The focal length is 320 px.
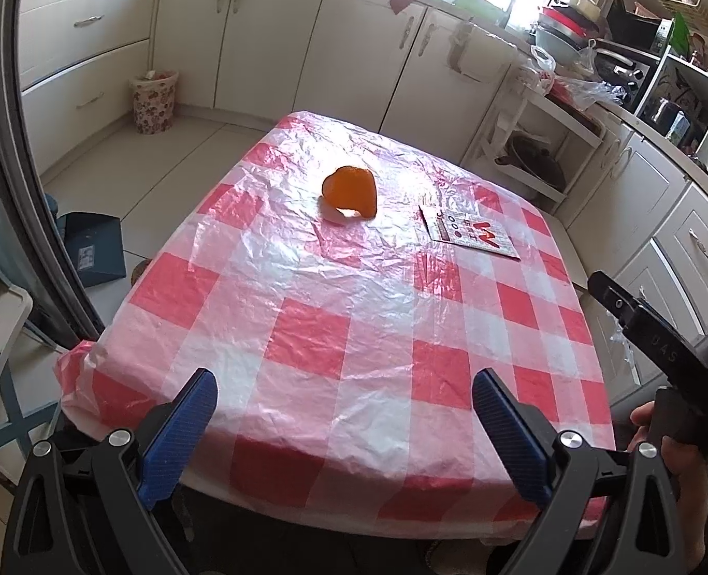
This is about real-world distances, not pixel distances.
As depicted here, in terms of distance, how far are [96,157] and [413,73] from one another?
128.2 cm

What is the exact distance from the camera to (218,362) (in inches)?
7.55

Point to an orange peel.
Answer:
(350,192)

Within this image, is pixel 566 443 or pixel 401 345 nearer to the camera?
pixel 566 443

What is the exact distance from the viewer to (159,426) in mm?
73

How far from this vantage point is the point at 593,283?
0.175 meters

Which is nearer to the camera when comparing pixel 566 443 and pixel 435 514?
pixel 566 443

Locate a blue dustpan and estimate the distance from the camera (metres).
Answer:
(91, 251), 0.639 metres

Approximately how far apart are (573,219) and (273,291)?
1161 millimetres

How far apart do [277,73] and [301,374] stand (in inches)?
49.62

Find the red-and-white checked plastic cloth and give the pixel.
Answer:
(345,319)

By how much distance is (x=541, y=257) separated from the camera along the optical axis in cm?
42.6

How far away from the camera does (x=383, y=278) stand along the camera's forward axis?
295 millimetres

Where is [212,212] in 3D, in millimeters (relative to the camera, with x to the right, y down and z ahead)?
(-134, -70, 275)

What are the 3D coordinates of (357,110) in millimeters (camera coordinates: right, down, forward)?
(17, -704, 1133)

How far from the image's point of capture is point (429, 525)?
19.8cm

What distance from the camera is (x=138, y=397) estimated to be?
0.161m

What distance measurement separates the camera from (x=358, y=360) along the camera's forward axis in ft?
0.754

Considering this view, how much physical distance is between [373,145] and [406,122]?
2.666 ft

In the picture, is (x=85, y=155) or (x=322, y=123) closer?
(x=322, y=123)

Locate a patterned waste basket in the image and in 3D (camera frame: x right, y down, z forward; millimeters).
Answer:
[154, 101], at (-810, -760, 949)

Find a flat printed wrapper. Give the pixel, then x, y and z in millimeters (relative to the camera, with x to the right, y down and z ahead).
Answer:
(470, 232), at (153, -72, 397)
